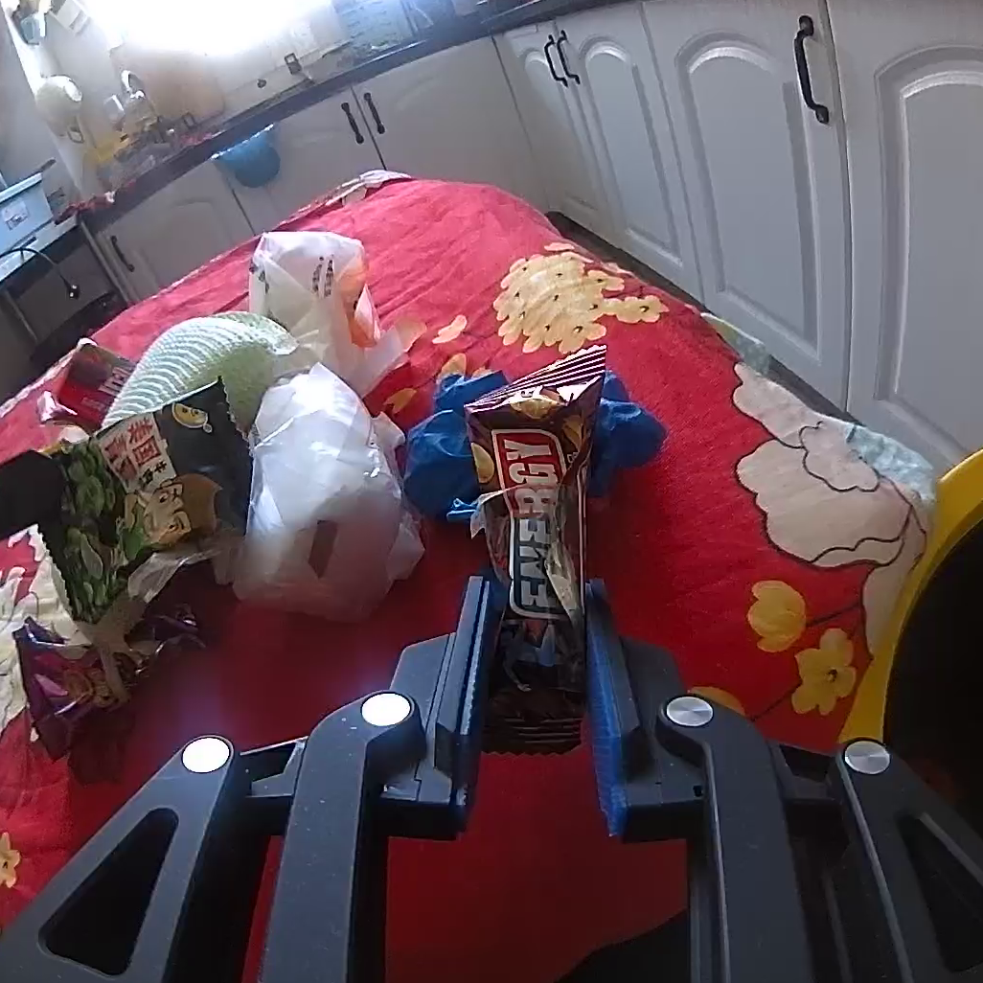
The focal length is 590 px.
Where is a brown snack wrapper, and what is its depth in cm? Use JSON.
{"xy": [532, 431], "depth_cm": 11.8}
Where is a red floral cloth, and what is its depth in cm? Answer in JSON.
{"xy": [500, 911], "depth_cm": 10.8}
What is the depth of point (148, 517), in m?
0.132
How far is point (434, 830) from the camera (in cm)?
6.6
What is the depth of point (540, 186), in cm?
164.8
